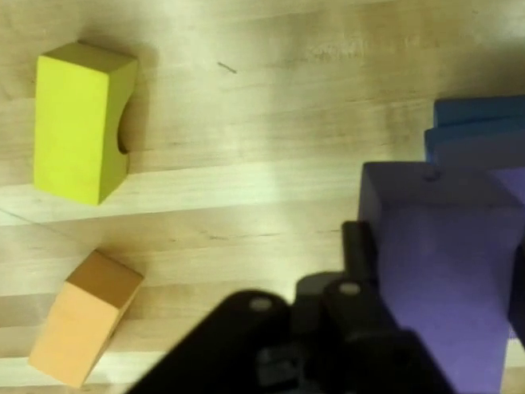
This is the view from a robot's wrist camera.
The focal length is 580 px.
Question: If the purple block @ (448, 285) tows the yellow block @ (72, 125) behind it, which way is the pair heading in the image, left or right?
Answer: Right.

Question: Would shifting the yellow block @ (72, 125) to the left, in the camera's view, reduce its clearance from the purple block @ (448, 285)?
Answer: No.

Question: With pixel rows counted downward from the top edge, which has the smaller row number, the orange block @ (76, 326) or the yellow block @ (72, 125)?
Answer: The yellow block.

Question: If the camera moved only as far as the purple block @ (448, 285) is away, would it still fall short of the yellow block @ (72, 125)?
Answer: Yes.

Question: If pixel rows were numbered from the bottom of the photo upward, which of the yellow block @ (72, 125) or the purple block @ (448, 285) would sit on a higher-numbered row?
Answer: The yellow block.

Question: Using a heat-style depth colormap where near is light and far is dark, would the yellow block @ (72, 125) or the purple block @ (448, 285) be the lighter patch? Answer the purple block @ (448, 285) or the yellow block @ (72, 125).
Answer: The purple block.

